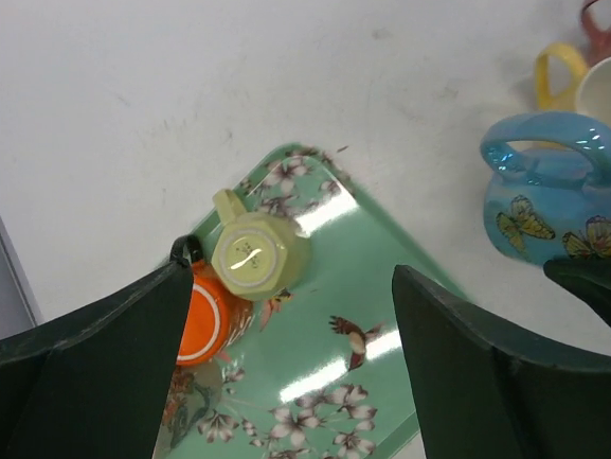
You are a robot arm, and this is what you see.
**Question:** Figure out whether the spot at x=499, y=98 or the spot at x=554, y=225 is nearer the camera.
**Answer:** Between the spot at x=554, y=225 and the spot at x=499, y=98, the one more in the foreground is the spot at x=554, y=225.

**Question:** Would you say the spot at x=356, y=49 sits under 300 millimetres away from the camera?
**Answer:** Nope.

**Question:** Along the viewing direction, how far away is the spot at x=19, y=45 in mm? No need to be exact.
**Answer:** The depth of the spot at x=19, y=45 is 476 millimetres.

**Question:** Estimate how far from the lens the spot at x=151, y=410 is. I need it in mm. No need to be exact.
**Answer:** The spot at x=151, y=410 appears at a camera distance of 115 millimetres.

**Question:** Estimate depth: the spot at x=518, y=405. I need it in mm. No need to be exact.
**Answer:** The camera sees the spot at x=518, y=405 at a depth of 61 millimetres.

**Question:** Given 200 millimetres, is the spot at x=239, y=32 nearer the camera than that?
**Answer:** Nope.

